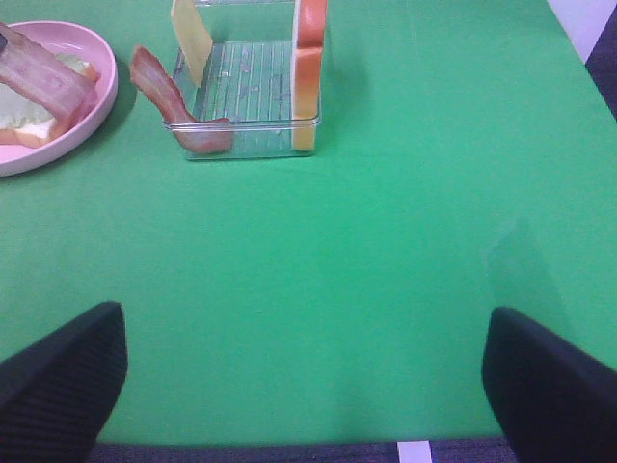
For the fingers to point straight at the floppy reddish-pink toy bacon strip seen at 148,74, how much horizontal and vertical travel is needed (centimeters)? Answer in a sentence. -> To line the gripper up with the floppy reddish-pink toy bacon strip seen at 148,74, it should move 11.7 centimetres to the left and 4.0 centimetres up.
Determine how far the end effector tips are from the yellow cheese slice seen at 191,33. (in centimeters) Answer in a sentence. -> Right now, the yellow cheese slice seen at 191,33 is 41.5 centimetres from the gripper tips.
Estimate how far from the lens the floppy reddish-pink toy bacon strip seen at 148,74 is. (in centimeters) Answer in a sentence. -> The floppy reddish-pink toy bacon strip seen at 148,74 appears at a camera distance of 37.3 centimetres.
